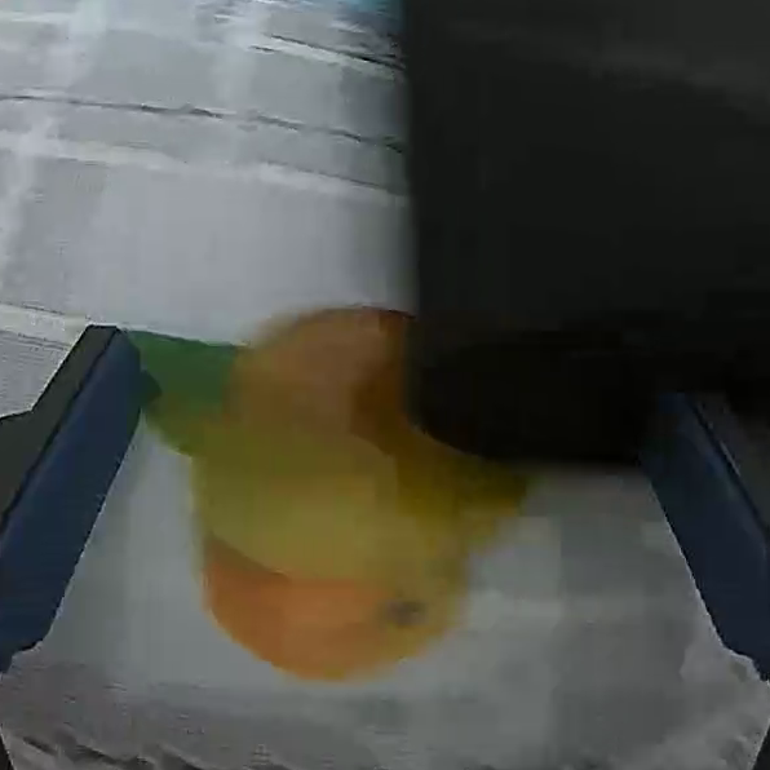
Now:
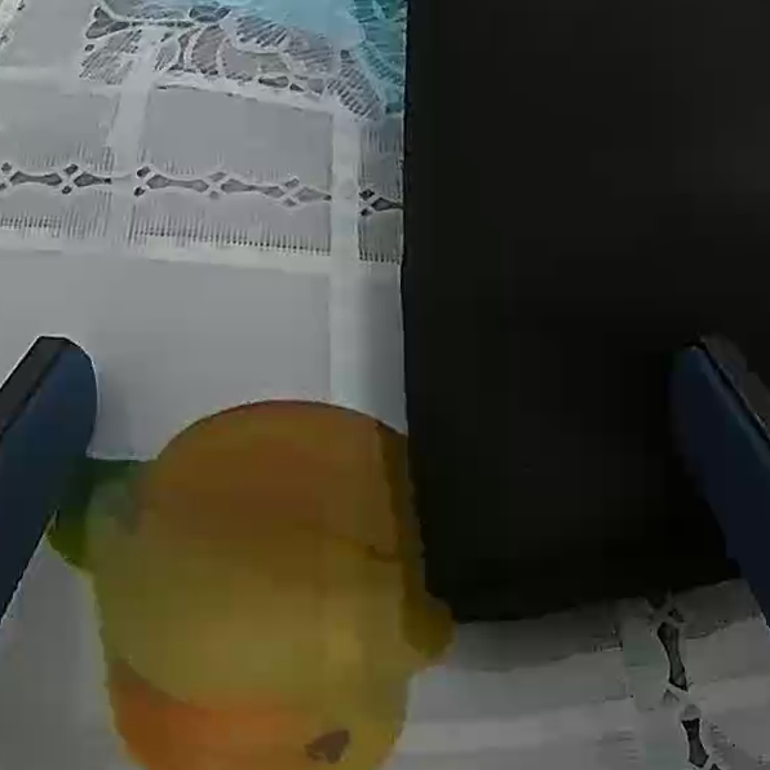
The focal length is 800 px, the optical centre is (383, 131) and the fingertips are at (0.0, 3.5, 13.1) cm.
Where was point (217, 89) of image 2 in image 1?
[312, 57]
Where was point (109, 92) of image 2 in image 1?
[213, 47]
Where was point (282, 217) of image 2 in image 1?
[370, 161]
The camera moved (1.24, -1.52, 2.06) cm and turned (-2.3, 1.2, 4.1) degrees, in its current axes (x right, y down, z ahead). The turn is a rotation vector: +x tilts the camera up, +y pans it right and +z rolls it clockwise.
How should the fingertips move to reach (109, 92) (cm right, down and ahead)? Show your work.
In image 1: (213, 47)
Lens distortion: too large to triangulate
Depth by eye ≈ 15.4 cm
Right of the camera ≈ -5.5 cm
Down from the camera ≈ -0.8 cm
Offset = (right, down, depth) - fingertips = (-5.5, -0.8, 15.4) - (0.0, 3.5, 13.1) = (-5.5, -4.3, 2.3) cm
Between the fingers? no
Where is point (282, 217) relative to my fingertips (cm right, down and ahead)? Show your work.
In image 1: (370, 161)
Lens distortion: small
With the camera's turn undone = (370, 161) rotated by (2.3, -1.2, -4.1) degrees = (354, 130)
Disparity in y = 130 - 217 = -87 px
Pixels from centre = 130 - 131 = -1 px
Depth = (focal length × move down - pixels from centre × move ahead) / disparity = (800 × (-1.52) - (-1) × 2.06) / (-87) = (-1216 - (-2.06)) / (-87) = -1213.94 / (-87) = 14.0 cm
Right of the camera = (x - centre x) × depth / focal length = (282 - 383) × 14.0 / 800 = -1.8 cm
Down from the camera = (y - centre y) × depth / focal length = (217 - 131) × 14.0 / 800 = 1.5 cm
Offset = (right, down, depth) - fingertips = (-1.8, 1.5, 14.0) - (0.0, 3.5, 13.1) = (-1.8, -2.0, 0.9) cm
Between the fingers? maybe
